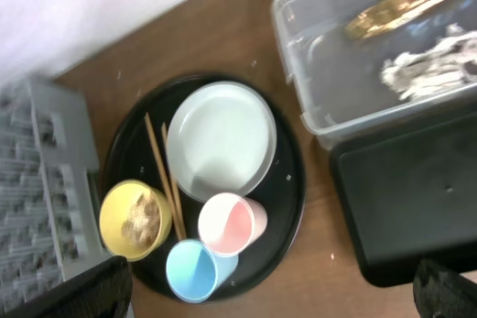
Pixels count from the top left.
Q1. Should someone push the pink cup leftward, as the camera sees it, to bring it within the gripper's reach?
A1. no

Q2. If the pink cup is the target, is a rightward correction in the camera view the wrong move?
A2. yes

Q3. Ignoring the half of the frame that the shallow black rectangular tray seen at 451,182 is missing from, which half remains to look at, right or left?
A3. right

